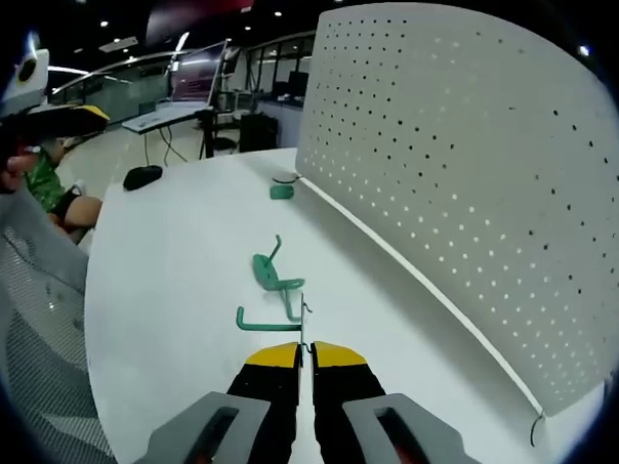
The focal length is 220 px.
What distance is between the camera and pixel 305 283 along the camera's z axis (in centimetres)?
24.2

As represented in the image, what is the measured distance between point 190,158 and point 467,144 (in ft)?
9.488

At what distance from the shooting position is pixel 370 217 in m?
0.328

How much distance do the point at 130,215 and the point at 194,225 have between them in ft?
0.461

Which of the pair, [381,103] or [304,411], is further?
[381,103]

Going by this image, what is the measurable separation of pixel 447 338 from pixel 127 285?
1.284 feet

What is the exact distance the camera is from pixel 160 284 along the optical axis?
200mm

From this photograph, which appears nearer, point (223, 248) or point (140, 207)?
point (223, 248)

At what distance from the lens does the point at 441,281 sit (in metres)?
0.247

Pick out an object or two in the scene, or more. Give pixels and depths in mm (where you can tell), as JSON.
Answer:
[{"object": "green wire hook", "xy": [266, 327]}, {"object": "mesh chair", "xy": [36, 327]}, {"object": "computer mouse", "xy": [143, 176], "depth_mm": 353}, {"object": "pegboard", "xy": [456, 183], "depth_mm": 202}, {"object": "white table", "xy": [169, 265], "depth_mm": 223}]

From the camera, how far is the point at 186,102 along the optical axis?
60.5 centimetres

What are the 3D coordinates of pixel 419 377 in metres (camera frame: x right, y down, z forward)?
(0.113, 0.146, 0.162)

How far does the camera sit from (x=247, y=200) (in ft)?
1.189

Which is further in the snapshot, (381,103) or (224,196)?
(224,196)

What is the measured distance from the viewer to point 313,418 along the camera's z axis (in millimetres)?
127

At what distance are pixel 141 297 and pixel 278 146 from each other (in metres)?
2.576

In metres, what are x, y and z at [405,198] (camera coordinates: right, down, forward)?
(0.128, -0.046, 0.267)

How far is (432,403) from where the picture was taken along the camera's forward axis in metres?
0.137
